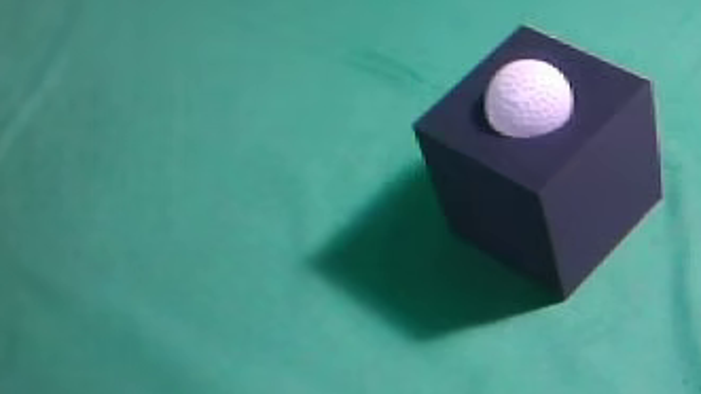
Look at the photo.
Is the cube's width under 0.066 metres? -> no
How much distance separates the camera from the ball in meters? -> 0.465
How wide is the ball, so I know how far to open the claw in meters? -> 0.040
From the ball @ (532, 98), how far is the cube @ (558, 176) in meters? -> 0.040
